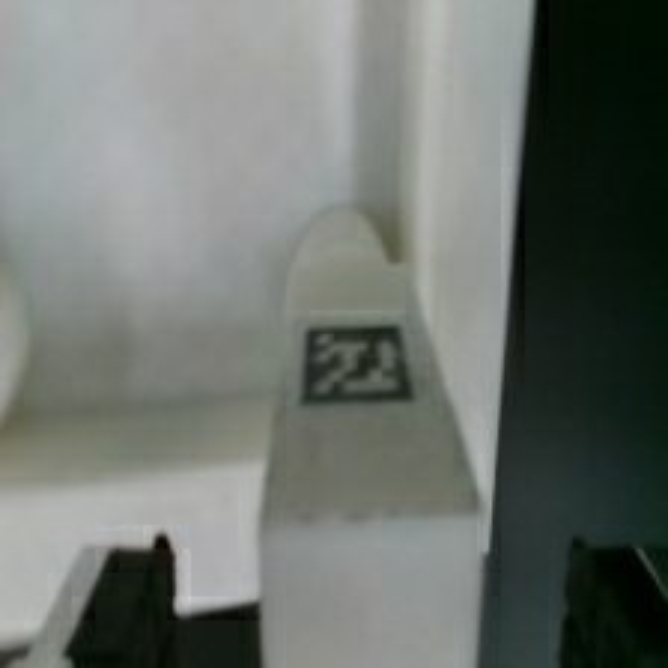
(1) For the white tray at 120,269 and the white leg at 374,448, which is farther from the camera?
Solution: The white tray.
